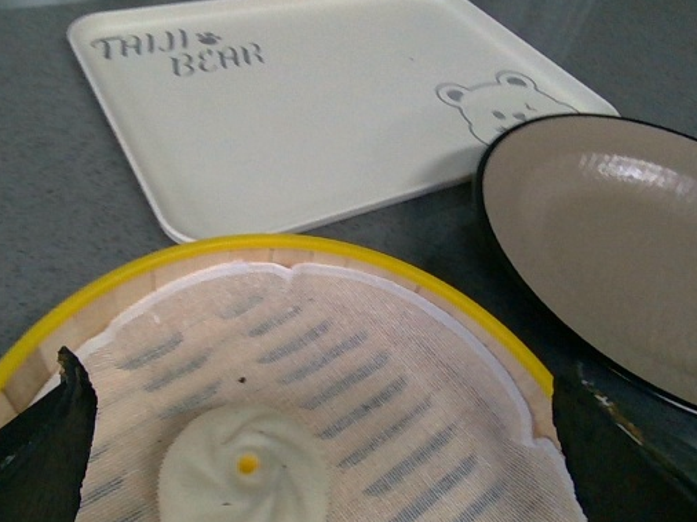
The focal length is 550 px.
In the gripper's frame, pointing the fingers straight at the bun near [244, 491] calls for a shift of 0.017 m to the left and 0.075 m down.
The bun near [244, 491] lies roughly 0.086 m from the fingertips.
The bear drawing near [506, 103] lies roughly 0.421 m from the fingertips.
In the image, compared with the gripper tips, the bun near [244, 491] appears lower.
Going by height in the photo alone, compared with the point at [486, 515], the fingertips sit higher.
